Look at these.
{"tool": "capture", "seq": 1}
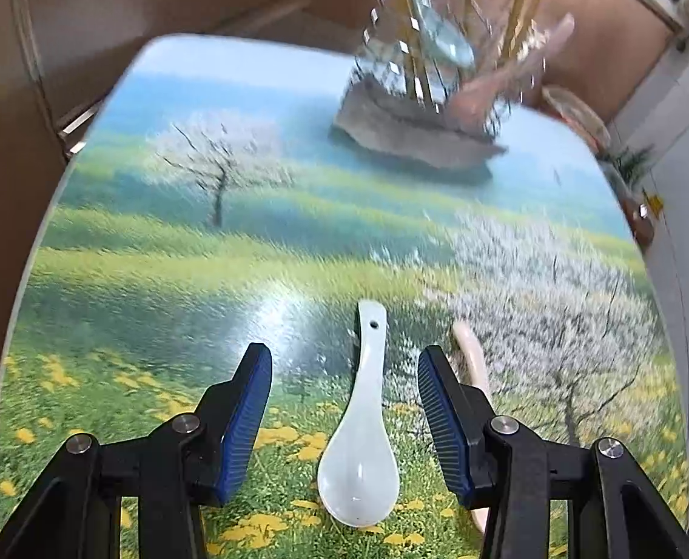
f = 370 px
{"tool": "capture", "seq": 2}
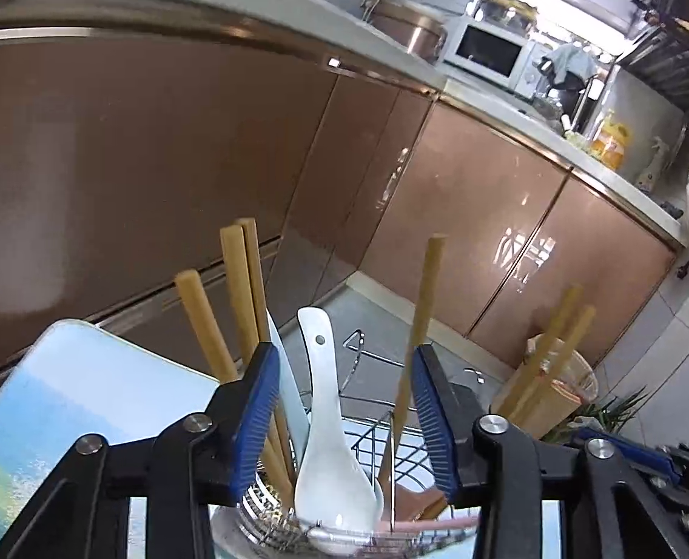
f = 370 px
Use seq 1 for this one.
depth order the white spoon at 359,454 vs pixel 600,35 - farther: Pixel 600,35
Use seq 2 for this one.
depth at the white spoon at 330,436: 17.3 centimeters
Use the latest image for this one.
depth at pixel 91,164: 25.3 centimeters
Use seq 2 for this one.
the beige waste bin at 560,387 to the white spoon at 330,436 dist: 93.4 centimeters
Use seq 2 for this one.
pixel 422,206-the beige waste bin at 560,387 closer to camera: The beige waste bin at 560,387
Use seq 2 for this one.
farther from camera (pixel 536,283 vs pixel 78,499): Pixel 536,283
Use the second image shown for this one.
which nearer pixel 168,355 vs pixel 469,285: Pixel 168,355
